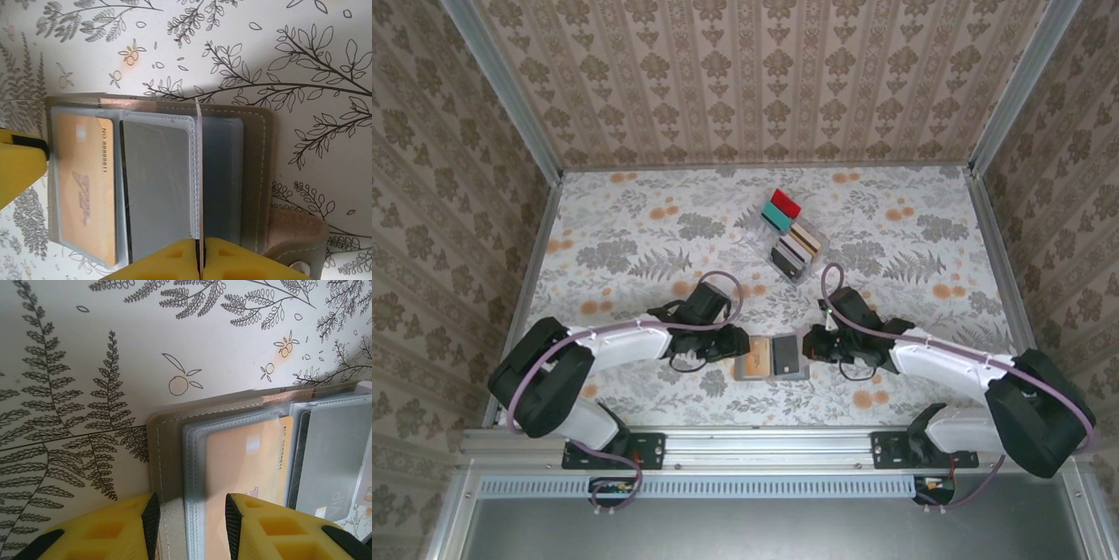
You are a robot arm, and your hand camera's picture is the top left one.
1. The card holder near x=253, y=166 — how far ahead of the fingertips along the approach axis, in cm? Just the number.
3.1
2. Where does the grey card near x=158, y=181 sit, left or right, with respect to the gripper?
left
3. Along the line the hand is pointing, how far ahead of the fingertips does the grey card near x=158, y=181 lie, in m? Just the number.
0.041
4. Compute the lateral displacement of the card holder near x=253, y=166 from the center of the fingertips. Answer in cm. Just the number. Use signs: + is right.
2.2
